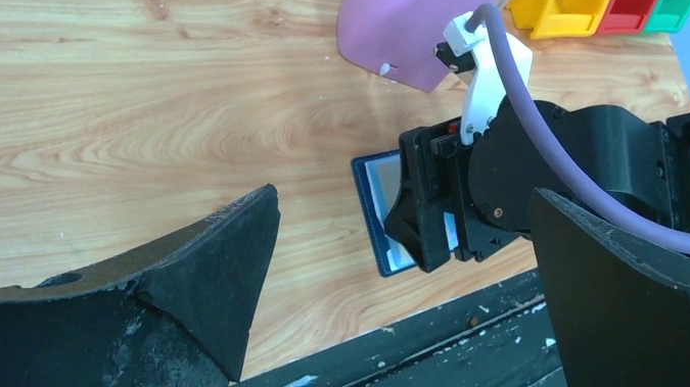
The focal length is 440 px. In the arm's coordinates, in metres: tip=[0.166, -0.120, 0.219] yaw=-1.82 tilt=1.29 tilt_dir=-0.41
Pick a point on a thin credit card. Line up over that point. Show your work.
Thin credit card: at (376, 172)
Going straight down, the gripper lands at: (262, 256)
Gap right in the picture ≈ 0.086 m
Gap up in the picture ≈ 0.077 m
Picture right, in the arm's axes = (cos(yaw), sin(yaw)) = (cos(-1.82), sin(-1.82)) = (-0.247, -0.969)
Picture up, in the arm's axes = (-sin(yaw), cos(yaw)) = (0.969, -0.247)
Move = gap right × picture right + gap up × picture up = 0.086 × (-0.247, -0.969) + 0.077 × (0.969, -0.247) = (0.053, -0.102) m
Target = tip + move = (0.166, -0.120) + (0.053, -0.102) = (0.219, -0.222) m
Length of the move = √(0.053² + (-0.102)²) = 0.115 m
Lined up already (within 0.02 m)? 0.115 ≥ 0.02, so no
